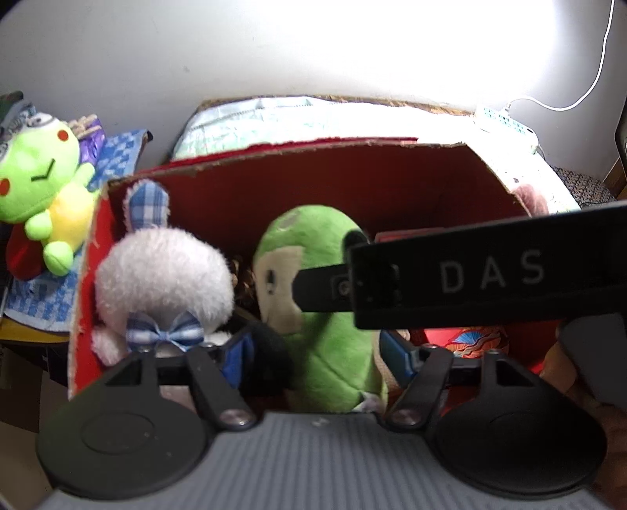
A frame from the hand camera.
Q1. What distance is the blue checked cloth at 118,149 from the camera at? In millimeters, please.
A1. 402 mm.

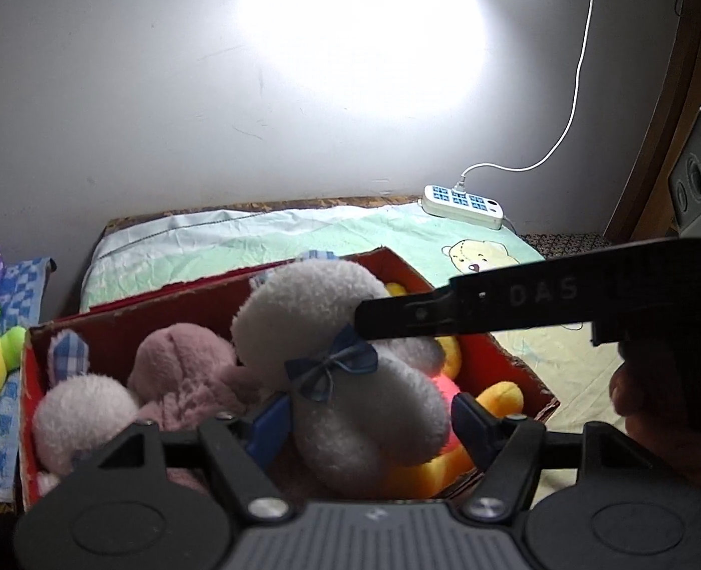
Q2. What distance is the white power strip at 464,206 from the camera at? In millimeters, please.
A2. 721 mm.

